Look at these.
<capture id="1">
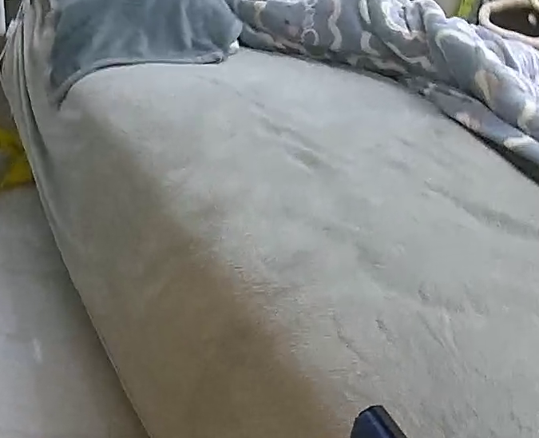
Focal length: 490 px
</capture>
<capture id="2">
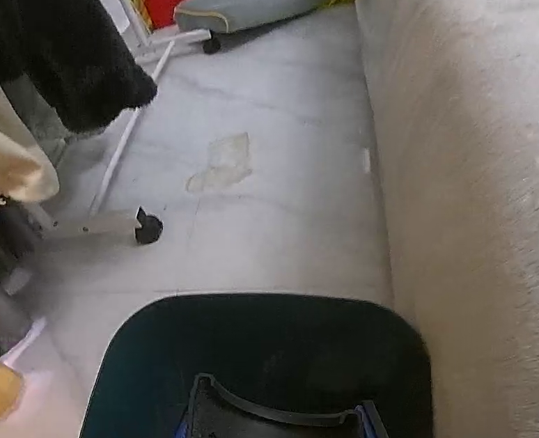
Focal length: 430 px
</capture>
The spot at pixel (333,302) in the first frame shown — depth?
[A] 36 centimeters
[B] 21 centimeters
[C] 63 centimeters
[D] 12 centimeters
A
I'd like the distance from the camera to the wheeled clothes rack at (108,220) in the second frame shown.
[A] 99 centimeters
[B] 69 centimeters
B
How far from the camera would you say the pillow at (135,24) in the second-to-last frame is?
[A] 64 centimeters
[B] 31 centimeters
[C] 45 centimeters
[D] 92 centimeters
D
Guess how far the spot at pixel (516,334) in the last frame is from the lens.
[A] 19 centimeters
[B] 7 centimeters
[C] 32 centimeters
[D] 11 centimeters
D
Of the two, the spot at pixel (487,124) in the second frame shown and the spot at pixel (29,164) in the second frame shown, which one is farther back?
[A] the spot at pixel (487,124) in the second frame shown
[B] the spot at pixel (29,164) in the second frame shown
B
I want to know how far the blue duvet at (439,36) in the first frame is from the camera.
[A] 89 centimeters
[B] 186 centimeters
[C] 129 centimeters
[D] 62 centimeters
A
